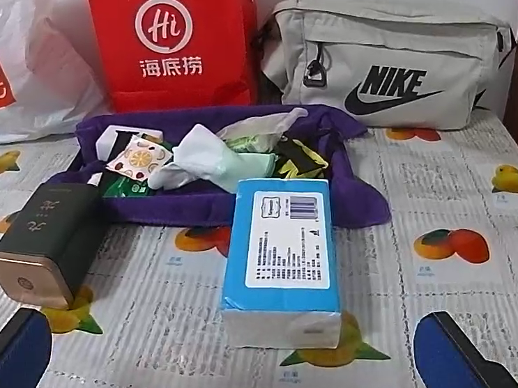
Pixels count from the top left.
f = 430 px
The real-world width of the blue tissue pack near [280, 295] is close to 87 mm.
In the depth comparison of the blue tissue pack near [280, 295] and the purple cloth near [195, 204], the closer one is the blue tissue pack.
